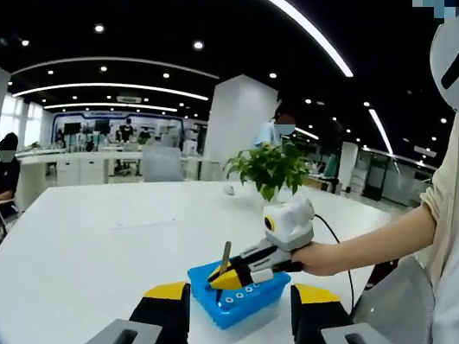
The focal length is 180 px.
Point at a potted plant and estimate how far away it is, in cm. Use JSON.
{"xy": [270, 166], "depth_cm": 78.7}
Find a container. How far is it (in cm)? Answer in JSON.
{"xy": [258, 304], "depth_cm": 28.3}
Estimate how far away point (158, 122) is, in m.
4.76
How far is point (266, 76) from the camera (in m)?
3.17
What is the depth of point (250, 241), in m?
0.57
